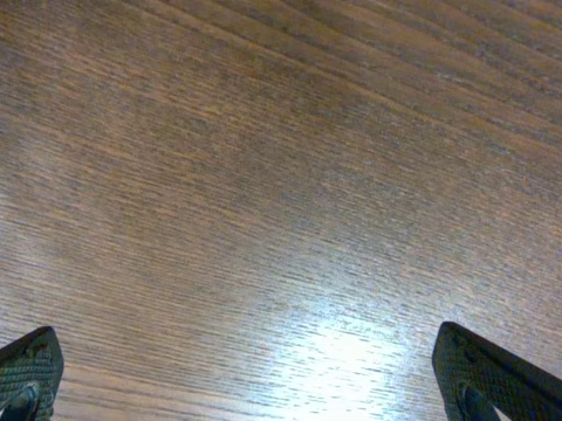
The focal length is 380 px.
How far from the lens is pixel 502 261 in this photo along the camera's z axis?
0.155 metres

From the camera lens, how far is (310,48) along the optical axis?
0.395ft

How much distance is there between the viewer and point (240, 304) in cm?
15.0

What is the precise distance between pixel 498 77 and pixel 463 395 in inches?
3.94

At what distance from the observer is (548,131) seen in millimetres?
139

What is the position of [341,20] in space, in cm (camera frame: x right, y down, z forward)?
(1.8, -5.9, 11.9)

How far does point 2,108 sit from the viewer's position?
0.115 meters

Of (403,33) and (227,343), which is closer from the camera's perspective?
(403,33)

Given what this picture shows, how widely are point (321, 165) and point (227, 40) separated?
5.1 centimetres

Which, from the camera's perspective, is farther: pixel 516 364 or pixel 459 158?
pixel 459 158

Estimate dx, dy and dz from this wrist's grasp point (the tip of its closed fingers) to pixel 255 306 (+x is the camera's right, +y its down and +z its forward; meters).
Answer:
(-0.002, 0.004, 0.056)

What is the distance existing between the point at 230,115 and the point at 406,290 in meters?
0.097

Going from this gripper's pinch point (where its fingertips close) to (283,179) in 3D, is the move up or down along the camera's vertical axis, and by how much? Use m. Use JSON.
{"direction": "up", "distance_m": 0.045}

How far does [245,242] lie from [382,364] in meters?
0.083

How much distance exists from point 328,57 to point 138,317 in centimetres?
11.8

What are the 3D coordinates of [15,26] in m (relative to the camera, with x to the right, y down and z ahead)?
(-0.080, -0.056, 0.108)

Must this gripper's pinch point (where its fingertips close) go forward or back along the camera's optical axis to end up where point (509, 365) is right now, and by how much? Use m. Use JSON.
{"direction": "back", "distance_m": 0.021}

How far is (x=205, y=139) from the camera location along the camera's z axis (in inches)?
4.97

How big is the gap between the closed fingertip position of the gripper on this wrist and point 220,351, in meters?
0.068

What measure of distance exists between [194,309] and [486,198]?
118mm

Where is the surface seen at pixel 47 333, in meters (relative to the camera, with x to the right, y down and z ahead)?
(-0.055, 0.029, 0.085)

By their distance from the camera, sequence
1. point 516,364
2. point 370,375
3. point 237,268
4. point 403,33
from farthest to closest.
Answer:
1. point 370,375
2. point 237,268
3. point 403,33
4. point 516,364

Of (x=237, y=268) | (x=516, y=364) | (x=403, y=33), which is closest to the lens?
(x=516, y=364)

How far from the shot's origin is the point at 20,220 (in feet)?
0.421

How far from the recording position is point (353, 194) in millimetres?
139

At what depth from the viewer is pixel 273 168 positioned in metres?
0.132
